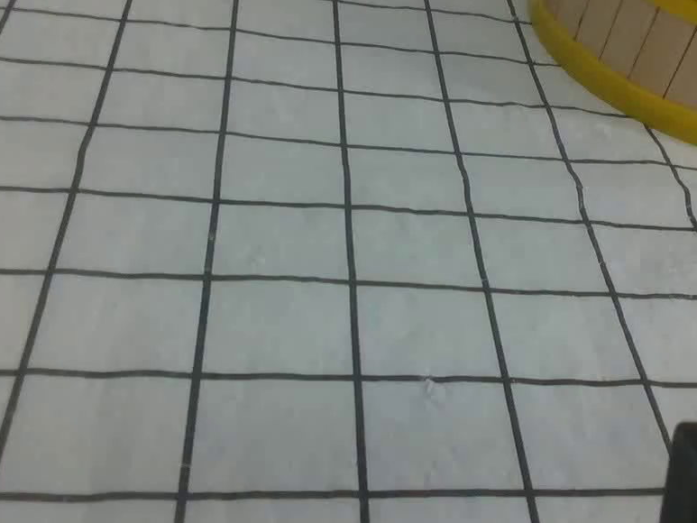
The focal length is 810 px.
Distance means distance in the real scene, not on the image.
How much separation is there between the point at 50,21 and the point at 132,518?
24.1cm

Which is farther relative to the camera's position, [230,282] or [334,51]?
[334,51]

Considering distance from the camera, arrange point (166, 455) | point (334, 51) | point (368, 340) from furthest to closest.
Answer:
point (334, 51) → point (368, 340) → point (166, 455)

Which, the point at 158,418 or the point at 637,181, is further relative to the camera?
the point at 637,181

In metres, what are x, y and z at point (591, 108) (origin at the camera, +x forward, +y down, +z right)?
(0.376, -0.072, 0.114)

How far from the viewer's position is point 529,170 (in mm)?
336

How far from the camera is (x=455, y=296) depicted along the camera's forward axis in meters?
0.279

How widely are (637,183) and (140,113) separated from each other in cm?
20.6

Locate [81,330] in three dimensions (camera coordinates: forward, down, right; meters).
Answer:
(0.250, 0.021, -0.079)

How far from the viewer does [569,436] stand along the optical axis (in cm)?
24.2

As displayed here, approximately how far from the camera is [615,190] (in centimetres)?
33.4

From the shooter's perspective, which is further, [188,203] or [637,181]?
[637,181]

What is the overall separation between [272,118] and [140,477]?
16.9 cm

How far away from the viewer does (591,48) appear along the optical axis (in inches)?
14.69

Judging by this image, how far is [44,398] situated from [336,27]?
238 millimetres

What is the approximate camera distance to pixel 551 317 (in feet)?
0.908

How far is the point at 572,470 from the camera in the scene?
234mm

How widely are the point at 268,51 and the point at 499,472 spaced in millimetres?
227

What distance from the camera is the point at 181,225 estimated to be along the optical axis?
0.943 ft

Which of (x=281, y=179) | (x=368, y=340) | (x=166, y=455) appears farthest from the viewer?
(x=281, y=179)

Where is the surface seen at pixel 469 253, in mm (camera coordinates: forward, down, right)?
(295, -3, 44)

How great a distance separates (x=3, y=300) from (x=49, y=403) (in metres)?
0.042

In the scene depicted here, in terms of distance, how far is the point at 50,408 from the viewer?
0.231 meters
